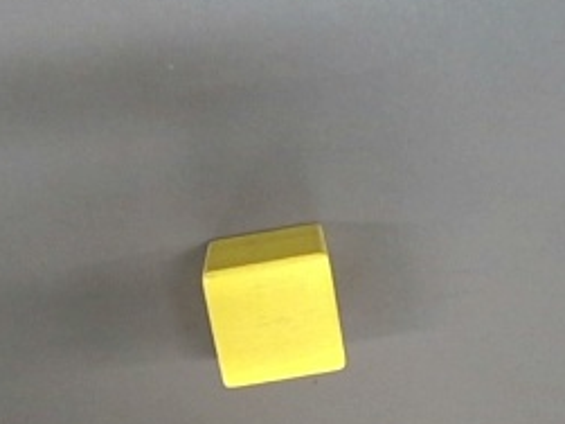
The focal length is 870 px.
Input: Please work out how wide the yellow block at (271, 301) is. I need it in millimetres. No need to be exact.
Output: 50 millimeters
